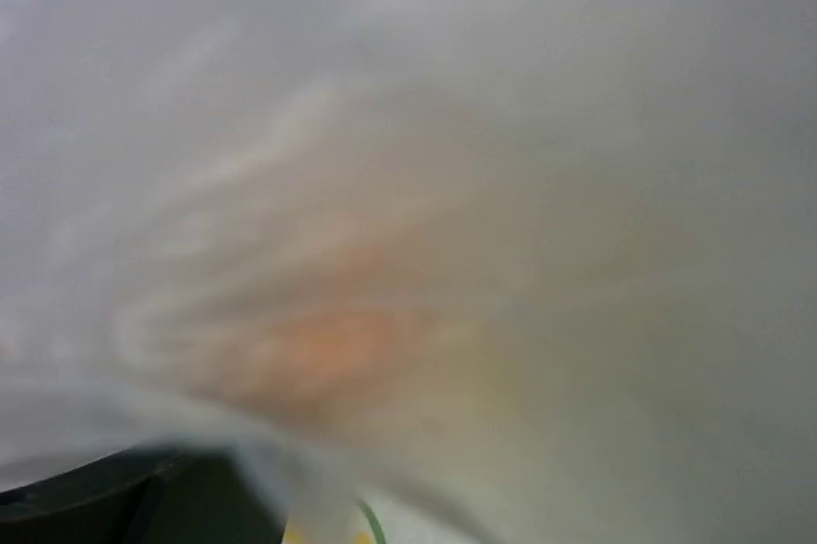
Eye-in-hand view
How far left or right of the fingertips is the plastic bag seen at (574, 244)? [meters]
Right 0.029 meters
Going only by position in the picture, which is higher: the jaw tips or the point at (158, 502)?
The jaw tips
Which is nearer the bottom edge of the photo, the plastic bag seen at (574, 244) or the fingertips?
The fingertips
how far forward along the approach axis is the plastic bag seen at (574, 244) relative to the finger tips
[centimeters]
7.6 centimeters
